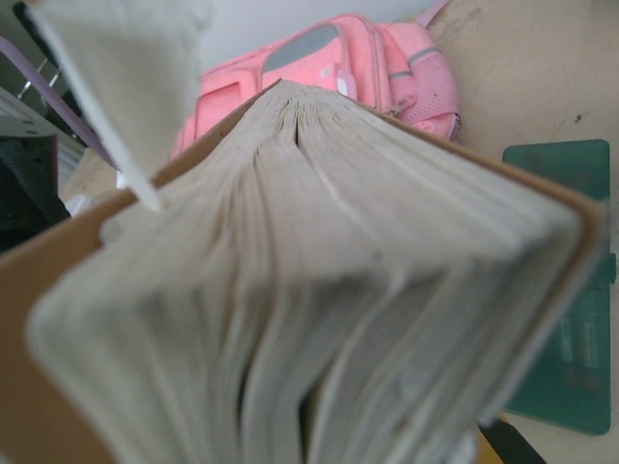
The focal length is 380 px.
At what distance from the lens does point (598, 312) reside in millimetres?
220

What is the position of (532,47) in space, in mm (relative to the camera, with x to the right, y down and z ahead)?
(223, -181, 374)

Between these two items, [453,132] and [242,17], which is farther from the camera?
[242,17]

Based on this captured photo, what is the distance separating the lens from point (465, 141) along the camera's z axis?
35.9cm

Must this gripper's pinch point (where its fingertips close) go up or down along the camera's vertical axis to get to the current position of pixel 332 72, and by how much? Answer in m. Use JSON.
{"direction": "up", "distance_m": 0.200}

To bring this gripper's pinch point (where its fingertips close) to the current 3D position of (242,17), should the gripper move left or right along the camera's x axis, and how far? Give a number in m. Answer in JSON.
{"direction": "left", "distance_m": 0.106}

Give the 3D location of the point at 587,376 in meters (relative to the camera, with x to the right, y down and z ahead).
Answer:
(0.155, 0.081, 0.208)

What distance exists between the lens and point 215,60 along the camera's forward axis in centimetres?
69.4

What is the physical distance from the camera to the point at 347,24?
0.436 metres

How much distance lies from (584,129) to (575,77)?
6.1 centimetres

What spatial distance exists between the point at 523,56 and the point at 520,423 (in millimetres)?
335

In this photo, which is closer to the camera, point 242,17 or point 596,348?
point 596,348

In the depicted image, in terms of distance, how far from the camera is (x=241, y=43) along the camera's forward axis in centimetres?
65.2

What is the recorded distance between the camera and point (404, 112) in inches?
14.48

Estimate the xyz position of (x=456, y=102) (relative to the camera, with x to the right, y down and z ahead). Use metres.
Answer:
(0.138, -0.117, 0.350)

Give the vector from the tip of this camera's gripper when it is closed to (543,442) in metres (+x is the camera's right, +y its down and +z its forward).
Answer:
(0.138, 0.091, 0.128)

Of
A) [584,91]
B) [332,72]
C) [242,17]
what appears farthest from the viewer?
[242,17]

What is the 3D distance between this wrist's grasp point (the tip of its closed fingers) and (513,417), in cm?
20.7

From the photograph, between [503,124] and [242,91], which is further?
[242,91]

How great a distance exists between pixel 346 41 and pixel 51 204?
336 mm

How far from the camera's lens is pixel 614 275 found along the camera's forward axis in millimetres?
227

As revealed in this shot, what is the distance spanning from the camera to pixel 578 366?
21.3 centimetres

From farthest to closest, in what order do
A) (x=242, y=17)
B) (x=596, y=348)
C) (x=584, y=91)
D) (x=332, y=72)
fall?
(x=242, y=17), (x=332, y=72), (x=584, y=91), (x=596, y=348)

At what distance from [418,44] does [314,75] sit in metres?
0.113

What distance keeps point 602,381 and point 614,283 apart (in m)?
0.061

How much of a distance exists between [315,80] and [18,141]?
0.286 meters

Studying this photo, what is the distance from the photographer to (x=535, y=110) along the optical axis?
0.337m
